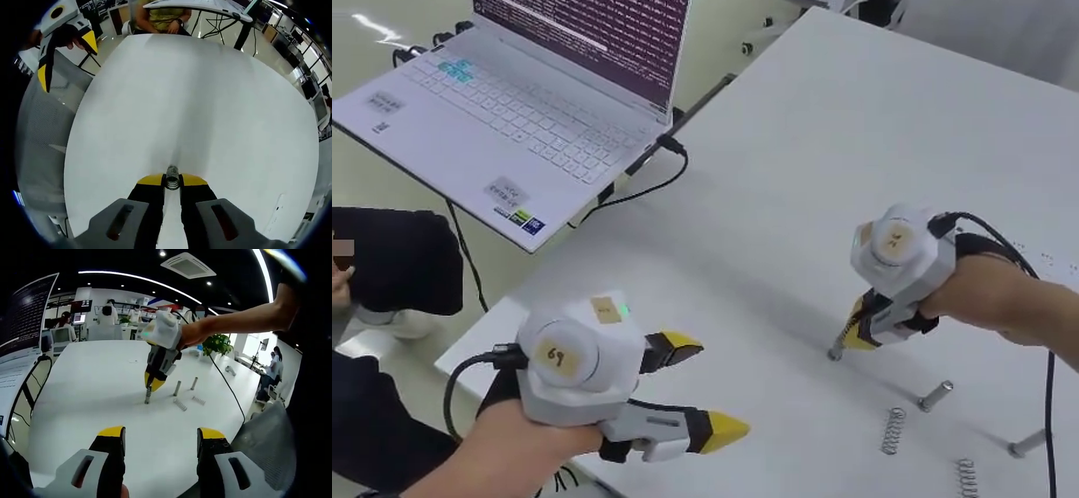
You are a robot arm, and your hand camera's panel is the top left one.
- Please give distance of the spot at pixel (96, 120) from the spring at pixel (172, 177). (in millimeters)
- ~192 millimeters
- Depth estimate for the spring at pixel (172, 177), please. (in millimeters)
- Roughly 107 millimeters from the viewpoint.
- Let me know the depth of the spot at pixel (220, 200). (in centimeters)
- It's 5.4 centimeters away.
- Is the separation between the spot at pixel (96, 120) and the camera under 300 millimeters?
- yes
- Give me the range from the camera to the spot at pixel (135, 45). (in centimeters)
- 25.7 centimeters from the camera.
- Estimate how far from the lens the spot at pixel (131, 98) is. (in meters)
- Estimated at 0.203 meters.
